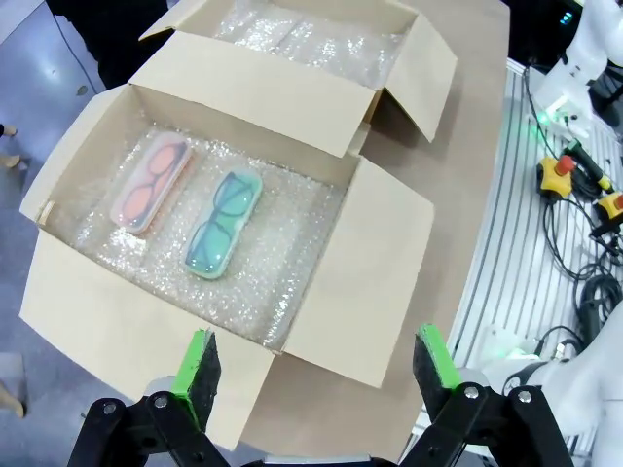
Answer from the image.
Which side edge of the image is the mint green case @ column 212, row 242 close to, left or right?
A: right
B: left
B
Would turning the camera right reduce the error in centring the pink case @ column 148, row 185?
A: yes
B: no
B
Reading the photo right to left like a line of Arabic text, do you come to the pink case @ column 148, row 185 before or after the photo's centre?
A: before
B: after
B
